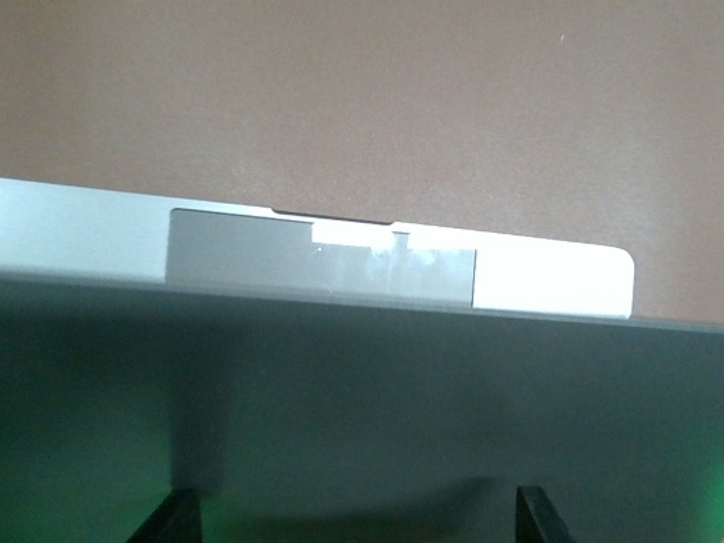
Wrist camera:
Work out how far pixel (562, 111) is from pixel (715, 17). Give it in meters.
0.112

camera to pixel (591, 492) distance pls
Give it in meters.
0.163

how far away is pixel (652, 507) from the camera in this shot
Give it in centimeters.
17.0

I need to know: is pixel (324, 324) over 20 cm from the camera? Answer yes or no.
No.

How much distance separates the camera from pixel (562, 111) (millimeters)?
272

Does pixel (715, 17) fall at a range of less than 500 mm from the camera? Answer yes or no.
Yes.

